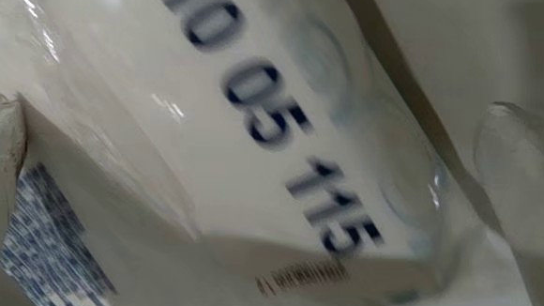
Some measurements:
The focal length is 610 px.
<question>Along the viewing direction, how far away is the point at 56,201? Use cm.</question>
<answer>Around 13.0 cm.</answer>
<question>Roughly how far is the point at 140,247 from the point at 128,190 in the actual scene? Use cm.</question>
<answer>They're about 1.5 cm apart.</answer>
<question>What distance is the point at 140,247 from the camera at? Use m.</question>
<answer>Estimated at 0.132 m.</answer>
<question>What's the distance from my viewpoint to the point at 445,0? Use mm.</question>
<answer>It's about 148 mm away.</answer>
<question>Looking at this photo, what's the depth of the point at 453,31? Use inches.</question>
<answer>About 5.9 in from the camera.</answer>
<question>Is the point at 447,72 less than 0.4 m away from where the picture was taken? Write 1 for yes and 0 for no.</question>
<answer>1</answer>
